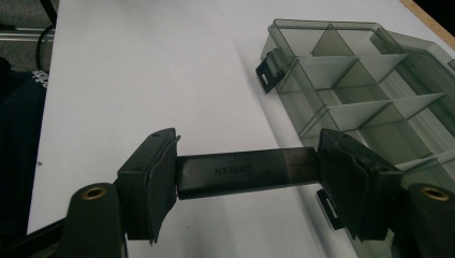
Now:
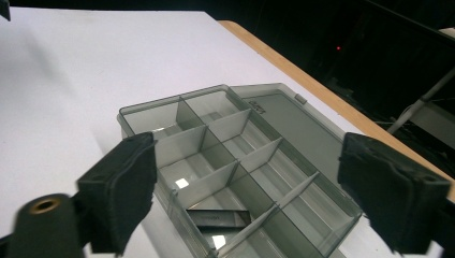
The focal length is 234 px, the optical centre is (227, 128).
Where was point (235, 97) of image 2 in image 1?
[387, 39]
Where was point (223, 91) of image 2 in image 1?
[371, 32]
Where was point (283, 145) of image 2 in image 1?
[440, 104]
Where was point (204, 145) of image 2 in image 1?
[341, 82]
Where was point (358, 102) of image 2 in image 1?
out of view
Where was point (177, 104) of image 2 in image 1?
[322, 33]
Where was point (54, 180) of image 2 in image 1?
[202, 73]
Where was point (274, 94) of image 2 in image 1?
[423, 53]
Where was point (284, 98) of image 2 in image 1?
[434, 61]
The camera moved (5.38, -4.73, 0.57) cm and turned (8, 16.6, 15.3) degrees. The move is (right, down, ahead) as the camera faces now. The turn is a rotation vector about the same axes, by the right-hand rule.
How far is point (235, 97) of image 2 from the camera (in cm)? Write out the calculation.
Match in image 1: (387, 39)
Lens distortion: small
Corrected for the turn = (387, 39) rotated by (-8, -16.6, -15.3) degrees = (279, 59)
Disparity in x = 279 − 235 = 44 px
Pixels from centre = 279 − 227 = 52 px
Depth = (focal length × move right − pixels from centre × move ahead) ÷ disparity = (234 × 5.38 − 52 × 0.57) ÷ 44 = (1258.92 − 29.64) ÷ 44 = 1229.28 ÷ 44 = 27.9 cm
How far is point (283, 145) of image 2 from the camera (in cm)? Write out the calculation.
Match in image 1: (440, 104)
Lens distortion: small
Corrected for the turn = (440, 104) rotated by (-8, -16.6, -15.3) degrees = (331, 101)
Disparity in x = 331 − 283 = 48 px
Pixels from centre = 331 − 227 = 104 px
Depth = (focal length × move right − pixels from centre × move ahead) ÷ disparity = (234 × 5.38 − 104 × 0.57) ÷ 48 = (1258.92 − 59.28) ÷ 48 = 1199.64 ÷ 48 = 25.0 cm
